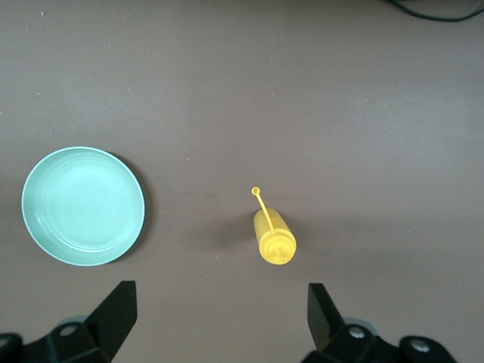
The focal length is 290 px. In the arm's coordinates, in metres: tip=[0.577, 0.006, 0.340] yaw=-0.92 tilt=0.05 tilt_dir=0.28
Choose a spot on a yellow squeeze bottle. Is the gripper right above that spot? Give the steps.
Yellow squeeze bottle: at (276, 240)
Going straight down, the gripper lands at: (232, 203)
Offset right in the image ~ 0.056 m
Offset up in the image ~ -0.026 m
Image right, in the arm's axes = (cos(yaw), sin(yaw)) = (cos(-0.92), sin(-0.92)) = (0.606, -0.796)
Image up, in the arm's axes = (-sin(yaw), cos(yaw)) = (0.796, 0.606)
Move = offset right * image right + offset up * image up = 0.056 * (0.606, -0.796) + (-0.026) * (0.796, 0.606) = (0.013, -0.060) m
Goal = tip + move = (0.577, 0.006) + (0.013, -0.060) = (0.590, -0.054) m
Length of the move = sqrt(0.013**2 + (-0.060)**2) = 0.061 m
Lined up (within 0.02 m)? 0.061 >= 0.02, so no
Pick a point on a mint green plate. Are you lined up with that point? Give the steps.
Mint green plate: at (83, 202)
Going straight down, the gripper lands at: (232, 203)
Offset right in the image ~ -0.253 m
Offset up in the image ~ 0.006 m
Image right, in the arm's axes = (cos(yaw), sin(yaw)) = (cos(-0.92), sin(-0.92)) = (0.606, -0.796)
Image up, in the arm's axes = (-sin(yaw), cos(yaw)) = (0.796, 0.606)
Move = offset right * image right + offset up * image up = -0.253 * (0.606, -0.796) + 0.006 * (0.796, 0.606) = (-0.149, 0.205) m
Goal = tip + move = (0.577, 0.006) + (-0.149, 0.205) = (0.428, 0.211) m
Length of the move = sqrt((-0.149)**2 + 0.205**2) = 0.253 m
Lined up (within 0.02 m)? 0.253 >= 0.02, so no
